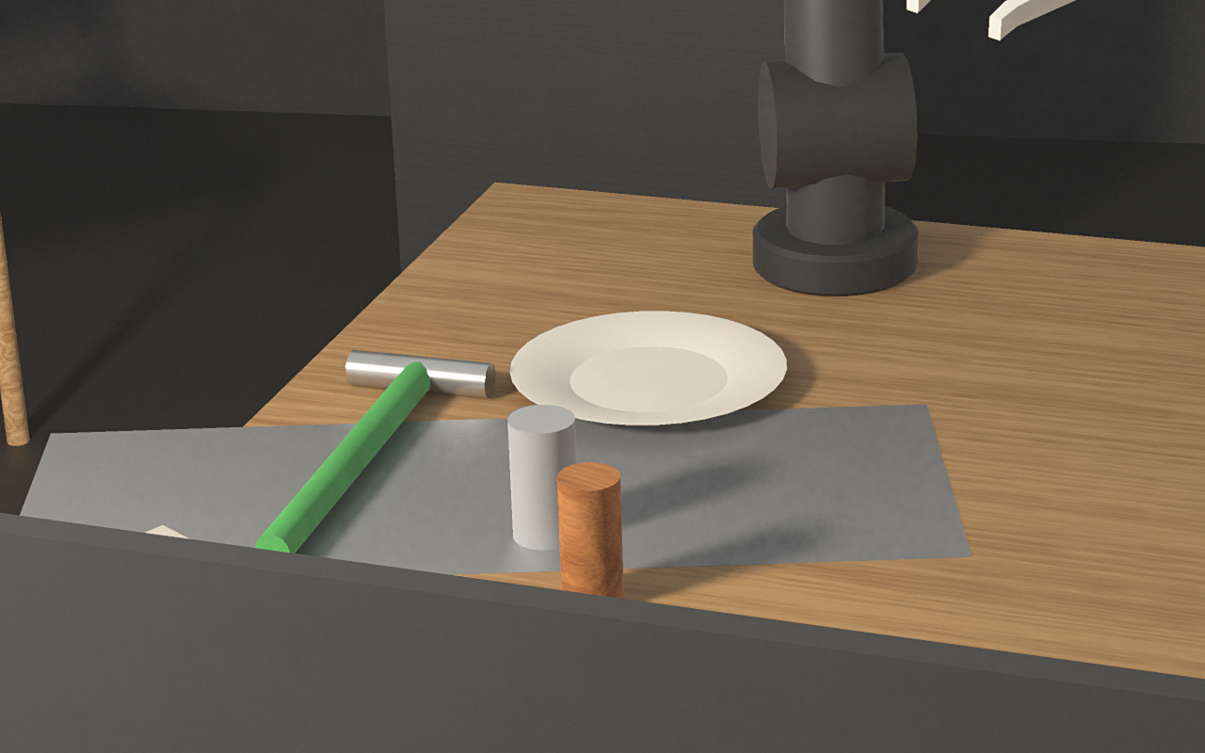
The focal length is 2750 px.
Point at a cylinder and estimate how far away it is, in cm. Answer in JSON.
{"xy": [590, 529], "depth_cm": 172.3}
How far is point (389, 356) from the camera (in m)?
2.06
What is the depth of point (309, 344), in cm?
373.1
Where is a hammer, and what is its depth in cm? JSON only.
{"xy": [373, 430], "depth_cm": 195.2}
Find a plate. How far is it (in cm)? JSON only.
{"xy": [649, 367], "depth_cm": 208.4}
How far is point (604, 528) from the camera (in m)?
1.73
